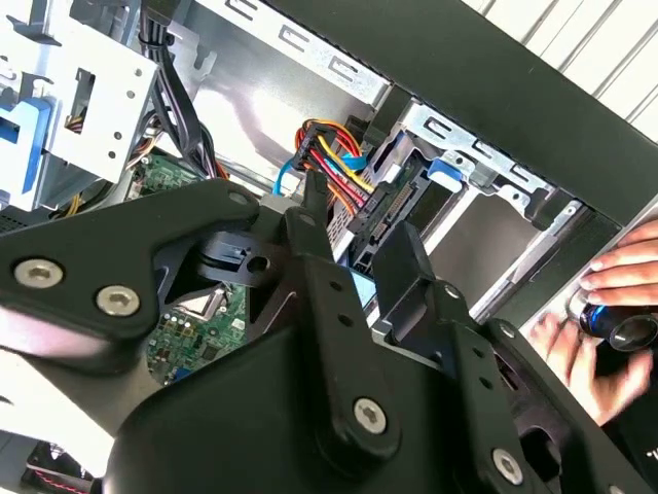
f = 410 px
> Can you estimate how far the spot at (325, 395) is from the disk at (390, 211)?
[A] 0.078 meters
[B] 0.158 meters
[B] 0.158 meters
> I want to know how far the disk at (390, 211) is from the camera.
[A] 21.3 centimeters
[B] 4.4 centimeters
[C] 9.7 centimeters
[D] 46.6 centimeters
[A] 21.3 centimeters
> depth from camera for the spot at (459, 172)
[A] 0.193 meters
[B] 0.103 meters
[A] 0.193 meters
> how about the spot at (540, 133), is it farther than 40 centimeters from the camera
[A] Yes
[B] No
[B] No
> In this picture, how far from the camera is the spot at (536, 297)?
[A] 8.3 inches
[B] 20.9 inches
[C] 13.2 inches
[A] 8.3 inches
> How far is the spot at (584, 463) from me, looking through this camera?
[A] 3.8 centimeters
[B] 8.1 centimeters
[B] 8.1 centimeters
